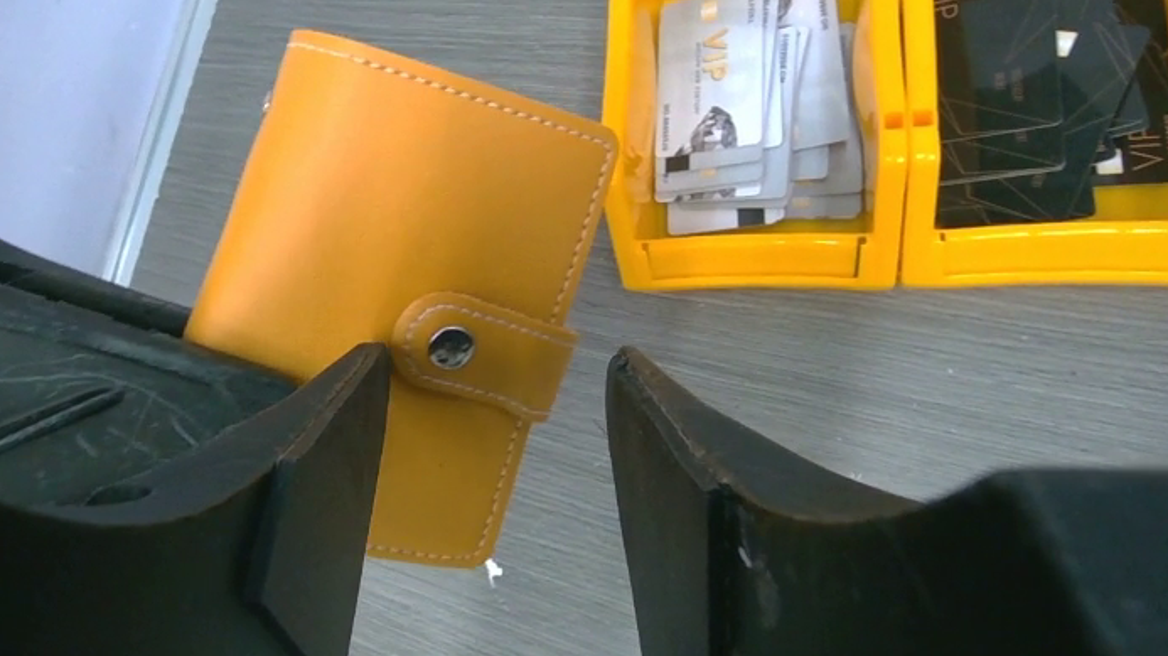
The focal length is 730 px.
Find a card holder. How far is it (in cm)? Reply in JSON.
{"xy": [408, 233], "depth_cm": 14.3}
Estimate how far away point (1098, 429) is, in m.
0.30
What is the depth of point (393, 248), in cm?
14.3
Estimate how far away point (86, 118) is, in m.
0.57
